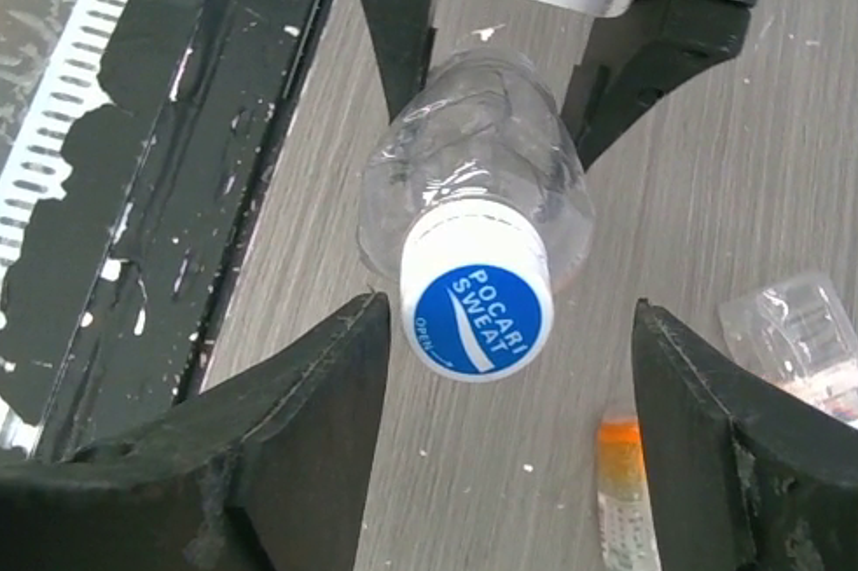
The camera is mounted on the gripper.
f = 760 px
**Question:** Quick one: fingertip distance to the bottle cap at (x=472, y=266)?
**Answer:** Approx. 0.6 in

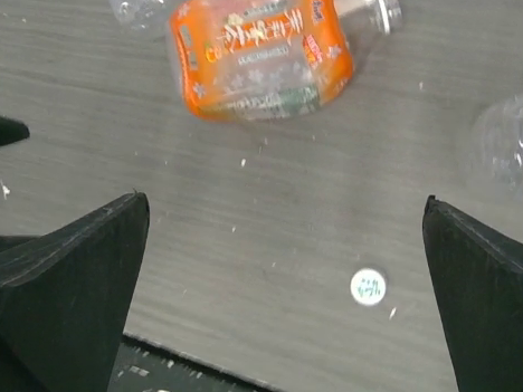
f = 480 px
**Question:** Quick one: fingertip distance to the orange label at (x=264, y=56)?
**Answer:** Approx. 10.4 in

